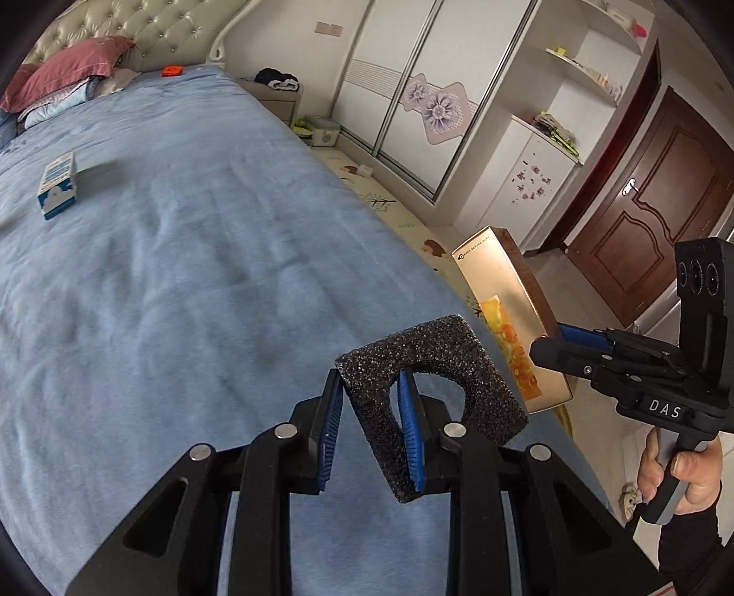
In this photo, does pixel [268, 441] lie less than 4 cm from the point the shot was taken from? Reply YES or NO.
NO
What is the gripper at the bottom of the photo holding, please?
A dark, speckled foam piece
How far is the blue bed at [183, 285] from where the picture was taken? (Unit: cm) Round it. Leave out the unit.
17
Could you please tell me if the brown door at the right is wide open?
No, it's closed.
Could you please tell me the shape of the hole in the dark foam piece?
The hole in the foam piece is round.
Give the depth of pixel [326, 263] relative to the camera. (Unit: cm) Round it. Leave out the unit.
23
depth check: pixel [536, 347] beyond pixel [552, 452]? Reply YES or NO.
YES
